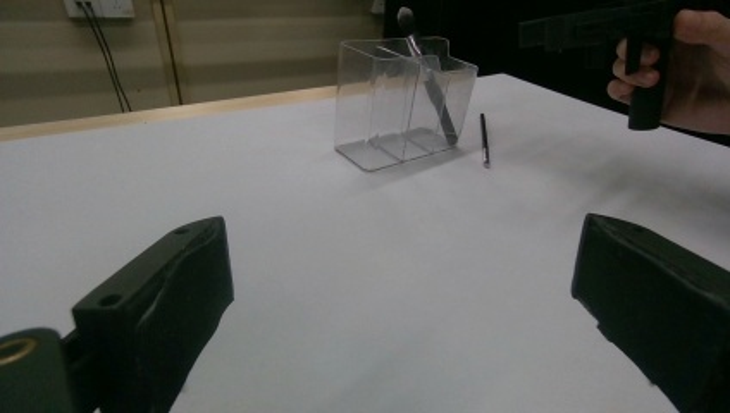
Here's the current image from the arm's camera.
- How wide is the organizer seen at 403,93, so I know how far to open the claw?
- It measures about 13.0 cm.
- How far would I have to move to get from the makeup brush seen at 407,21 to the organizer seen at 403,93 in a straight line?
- It's about 8.8 cm.
